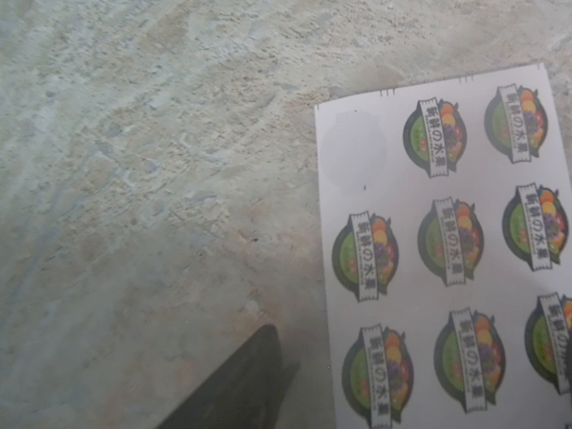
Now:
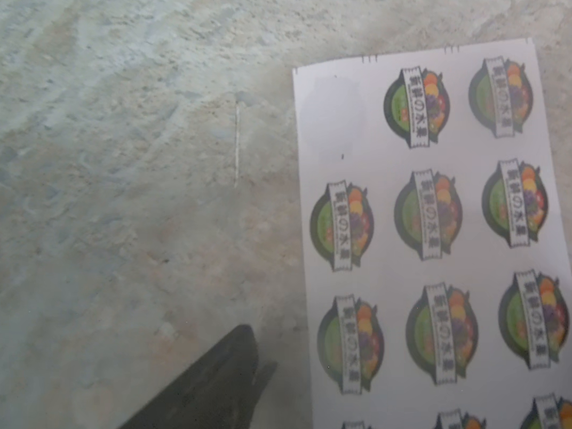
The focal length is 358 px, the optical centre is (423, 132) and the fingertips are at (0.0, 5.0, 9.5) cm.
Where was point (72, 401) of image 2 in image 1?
[153, 372]
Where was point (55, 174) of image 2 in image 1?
[156, 151]
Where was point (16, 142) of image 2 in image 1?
[123, 119]
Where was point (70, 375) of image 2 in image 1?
[154, 346]
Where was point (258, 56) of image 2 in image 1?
[352, 56]
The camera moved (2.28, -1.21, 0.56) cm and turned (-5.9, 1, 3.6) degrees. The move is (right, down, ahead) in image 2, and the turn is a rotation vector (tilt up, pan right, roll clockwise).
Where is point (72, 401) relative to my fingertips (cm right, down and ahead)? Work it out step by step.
Match in image 1: (153, 372)
Lens distortion: small
Without the rotation = (153, 372) rotated by (5.9, -1, -3.6) degrees = (174, 340)
Shift in x = 174 - 72 = 102 px
Pixels from centre = 174 - 423 = -249 px
Depth = (focal length * move right - pixels from centre * move ahead) / shift = (358 * 2.28 - (-249) * 0.56) / 102 = (816.24 - (-139.44)) / 102 = 955.68 / 102 = 9.4 cm
Right of the camera ≈ -9.3 cm
Down from the camera ≈ 6.6 cm
Offset = (right, down, depth) - fingertips = (-9.3, 6.6, 9.4) - (0.0, 5.0, 9.5) = (-9.3, 1.6, -0.1) cm
If I closed now, would that point be between the fingertips? no
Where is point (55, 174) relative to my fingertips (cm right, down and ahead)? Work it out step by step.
Match in image 1: (156, 151)
Lens distortion: small
Without the rotation = (156, 151) rotated by (5.9, -1, -3.6) degrees = (147, 131)
Shift in x = 147 - 55 = 92 px
Pixels from centre = 147 - 423 = -276 px
Depth = (focal length * move right - pixels from centre * move ahead) / shift = (358 * 2.28 - (-276) * 0.56) / 92 = (816.24 - (-154.56)) / 92 = 970.8 / 92 = 10.6 cm
Right of the camera = (x - centre x) * depth / focal length = (55 - 423) * 10.6 / 358 = -10.9 cm
Down from the camera = (y - centre y) * depth / focal length = (174 - 132) * 10.6 / 358 = 1.2 cm
Offset = (right, down, depth) - fingertips = (-10.9, 1.2, 10.6) - (0.0, 5.0, 9.5) = (-10.9, -3.8, 1.1) cm
If I closed now, would that point be between the fingertips? no
